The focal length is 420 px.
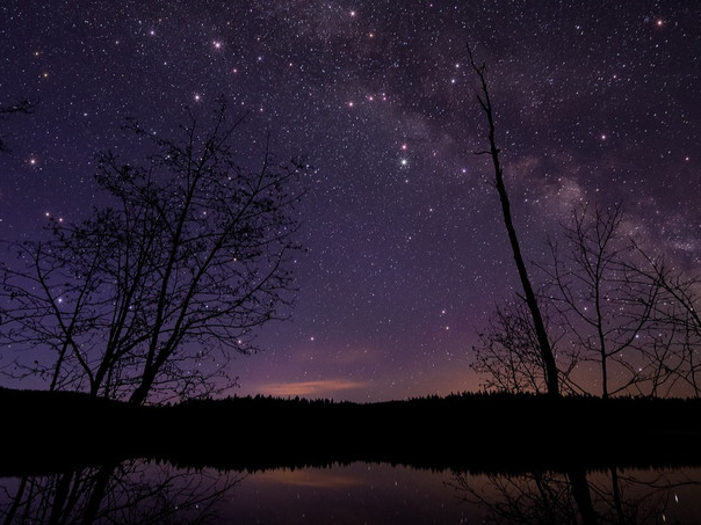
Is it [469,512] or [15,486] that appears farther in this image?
[15,486]

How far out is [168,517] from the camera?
17.1 feet

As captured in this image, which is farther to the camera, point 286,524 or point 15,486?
point 15,486

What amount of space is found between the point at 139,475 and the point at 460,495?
227 inches

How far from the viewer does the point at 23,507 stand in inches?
221

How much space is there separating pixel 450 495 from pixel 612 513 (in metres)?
2.22

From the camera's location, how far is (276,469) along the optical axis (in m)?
9.28

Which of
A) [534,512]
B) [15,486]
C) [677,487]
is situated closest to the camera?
[534,512]

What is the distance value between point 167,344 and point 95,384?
0.81 meters

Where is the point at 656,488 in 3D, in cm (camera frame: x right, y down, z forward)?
(438, 324, 582)

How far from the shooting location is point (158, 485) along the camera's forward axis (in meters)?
7.14

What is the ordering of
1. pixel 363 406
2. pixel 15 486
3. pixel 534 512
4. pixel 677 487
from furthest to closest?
pixel 363 406, pixel 15 486, pixel 677 487, pixel 534 512

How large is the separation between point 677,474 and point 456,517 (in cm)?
469

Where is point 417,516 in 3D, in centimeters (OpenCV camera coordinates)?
(82, 310, 512)

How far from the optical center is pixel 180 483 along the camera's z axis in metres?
7.35

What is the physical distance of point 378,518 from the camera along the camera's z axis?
16.7ft

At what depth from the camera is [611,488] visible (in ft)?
19.6

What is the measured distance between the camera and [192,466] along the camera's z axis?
31.7ft

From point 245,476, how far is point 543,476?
549 centimetres

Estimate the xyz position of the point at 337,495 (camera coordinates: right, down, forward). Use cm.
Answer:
(-19, 354, 645)

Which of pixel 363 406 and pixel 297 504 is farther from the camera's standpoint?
pixel 363 406

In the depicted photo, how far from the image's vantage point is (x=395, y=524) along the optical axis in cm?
485

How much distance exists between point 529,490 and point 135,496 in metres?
5.66
